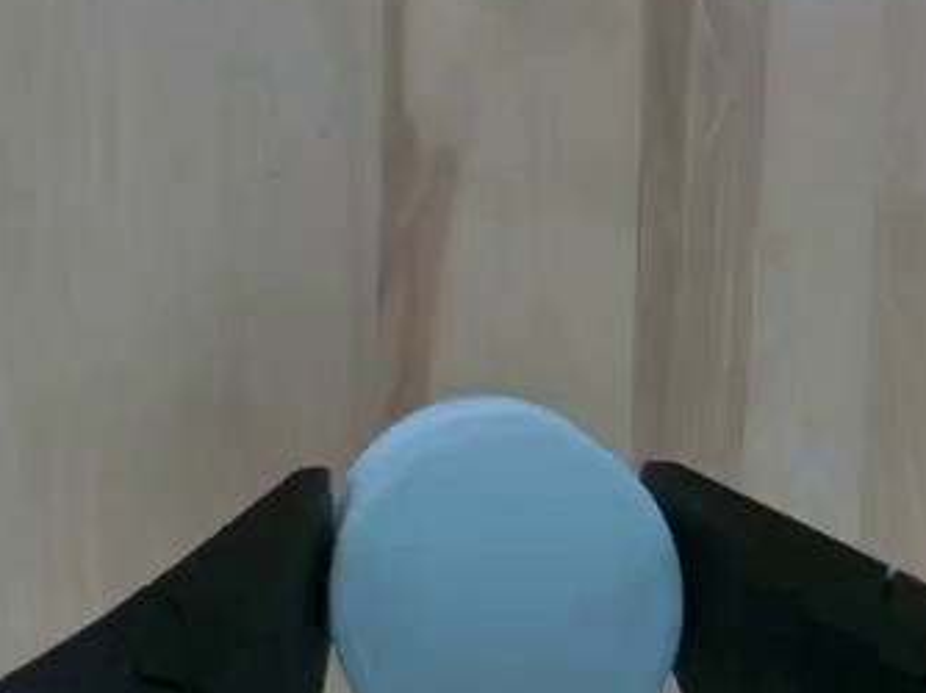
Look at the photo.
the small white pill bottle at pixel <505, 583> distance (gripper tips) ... 0.9 inches
